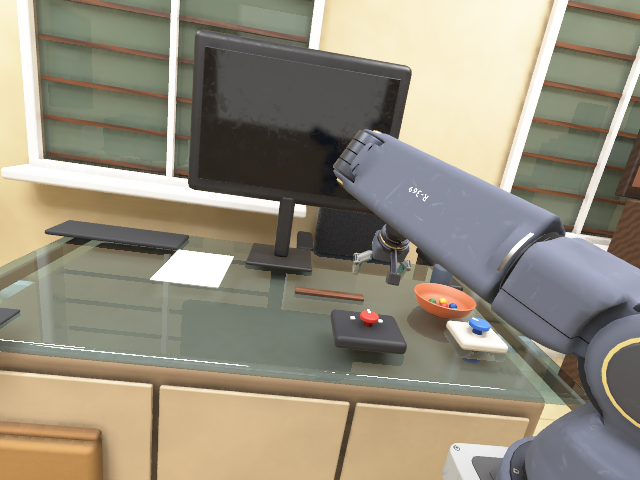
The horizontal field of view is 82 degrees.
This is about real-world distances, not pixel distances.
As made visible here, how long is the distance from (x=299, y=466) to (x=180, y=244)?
84.6 centimetres

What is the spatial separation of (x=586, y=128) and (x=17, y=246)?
3.325 m

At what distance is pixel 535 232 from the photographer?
26.1 cm

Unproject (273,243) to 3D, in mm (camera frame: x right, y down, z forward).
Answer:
(-279, 21, 2219)

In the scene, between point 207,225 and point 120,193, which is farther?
point 207,225

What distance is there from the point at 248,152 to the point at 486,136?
147.3 cm

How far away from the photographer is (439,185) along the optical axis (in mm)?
334

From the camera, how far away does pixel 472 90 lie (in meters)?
2.013

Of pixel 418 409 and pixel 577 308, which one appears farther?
pixel 418 409

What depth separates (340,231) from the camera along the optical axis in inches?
82.52

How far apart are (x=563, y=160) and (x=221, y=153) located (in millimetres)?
1945

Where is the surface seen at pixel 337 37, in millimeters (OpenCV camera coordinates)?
(90, -1044, 1904)

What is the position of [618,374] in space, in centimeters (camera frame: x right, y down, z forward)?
(16.3, 7.4, 20.2)

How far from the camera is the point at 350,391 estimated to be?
87.3 centimetres

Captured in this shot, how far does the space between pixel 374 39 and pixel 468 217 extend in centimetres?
191.6

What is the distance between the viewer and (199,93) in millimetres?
1210

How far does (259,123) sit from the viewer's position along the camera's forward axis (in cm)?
124.0

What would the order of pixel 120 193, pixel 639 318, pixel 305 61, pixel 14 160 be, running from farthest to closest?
pixel 14 160
pixel 120 193
pixel 305 61
pixel 639 318

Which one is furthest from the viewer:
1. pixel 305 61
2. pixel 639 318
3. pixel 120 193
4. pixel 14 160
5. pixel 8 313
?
pixel 14 160

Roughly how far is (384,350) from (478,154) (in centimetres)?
162.3

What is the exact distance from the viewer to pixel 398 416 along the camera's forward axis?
0.879m

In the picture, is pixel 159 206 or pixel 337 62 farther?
pixel 159 206

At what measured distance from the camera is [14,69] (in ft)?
6.158
